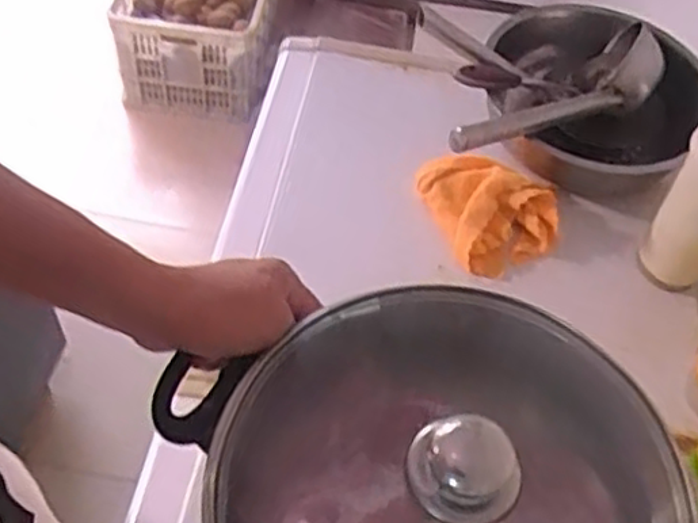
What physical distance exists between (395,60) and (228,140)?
1362 millimetres

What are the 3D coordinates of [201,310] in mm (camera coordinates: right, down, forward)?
(-93, 31, 531)

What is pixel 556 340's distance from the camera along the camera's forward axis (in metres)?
0.59

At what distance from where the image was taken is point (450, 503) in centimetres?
46.3

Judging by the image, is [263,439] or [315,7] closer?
[263,439]

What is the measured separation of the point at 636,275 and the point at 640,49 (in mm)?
272

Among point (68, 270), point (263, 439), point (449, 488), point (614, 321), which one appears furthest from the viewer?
point (614, 321)

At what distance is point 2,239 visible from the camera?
0.50 metres

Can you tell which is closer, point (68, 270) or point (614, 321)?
point (68, 270)

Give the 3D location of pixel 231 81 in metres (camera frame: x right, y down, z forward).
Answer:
(-0.304, -0.464, 2.157)

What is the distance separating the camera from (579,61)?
1.03 m

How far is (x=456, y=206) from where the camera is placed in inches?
34.82

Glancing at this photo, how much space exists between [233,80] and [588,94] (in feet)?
4.54

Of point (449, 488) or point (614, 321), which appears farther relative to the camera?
point (614, 321)

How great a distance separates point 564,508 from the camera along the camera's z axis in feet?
1.84

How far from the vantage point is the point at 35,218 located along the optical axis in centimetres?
50.6

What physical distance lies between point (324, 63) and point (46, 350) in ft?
3.09

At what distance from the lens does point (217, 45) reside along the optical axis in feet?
6.80

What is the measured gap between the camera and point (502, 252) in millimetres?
852

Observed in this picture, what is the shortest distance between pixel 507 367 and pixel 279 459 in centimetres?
17.9

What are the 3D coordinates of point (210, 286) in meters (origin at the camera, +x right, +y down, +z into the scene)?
(-0.088, 0.016, 0.535)

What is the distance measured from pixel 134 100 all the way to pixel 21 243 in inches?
72.02

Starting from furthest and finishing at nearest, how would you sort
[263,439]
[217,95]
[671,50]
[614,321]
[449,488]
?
[217,95], [671,50], [614,321], [263,439], [449,488]
